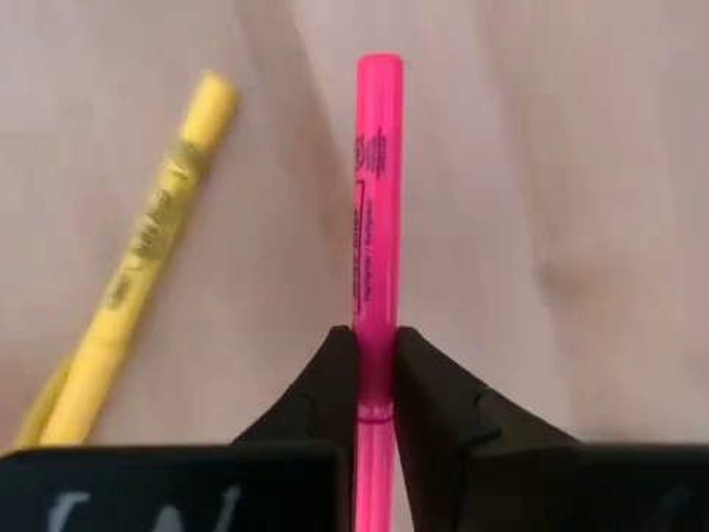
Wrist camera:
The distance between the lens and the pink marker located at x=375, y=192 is 9 cm.
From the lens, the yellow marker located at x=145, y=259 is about 13 cm away.
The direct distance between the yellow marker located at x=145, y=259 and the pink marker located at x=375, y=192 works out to 7 cm.
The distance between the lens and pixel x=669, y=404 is 16 cm.
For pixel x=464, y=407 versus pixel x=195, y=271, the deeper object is pixel x=195, y=271.
